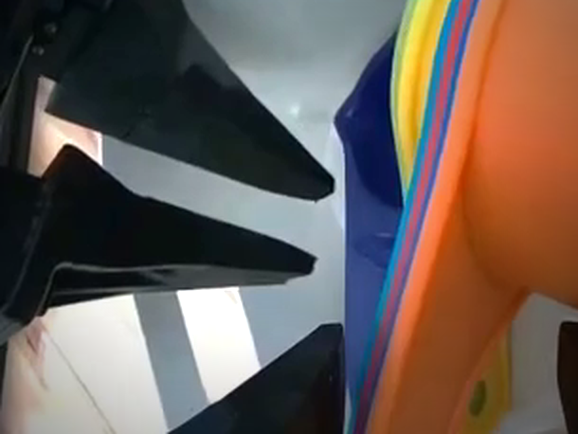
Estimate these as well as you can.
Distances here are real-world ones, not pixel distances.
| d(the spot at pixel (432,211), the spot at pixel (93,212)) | 66 mm. |
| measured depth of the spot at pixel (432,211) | 85 mm. |
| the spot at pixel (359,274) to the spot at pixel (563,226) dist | 97 mm. |
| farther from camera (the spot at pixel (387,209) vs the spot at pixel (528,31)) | The spot at pixel (387,209). |
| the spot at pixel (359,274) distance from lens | 174 mm. |
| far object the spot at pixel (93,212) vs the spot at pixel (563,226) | The spot at pixel (93,212). |
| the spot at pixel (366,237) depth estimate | 173 mm. |
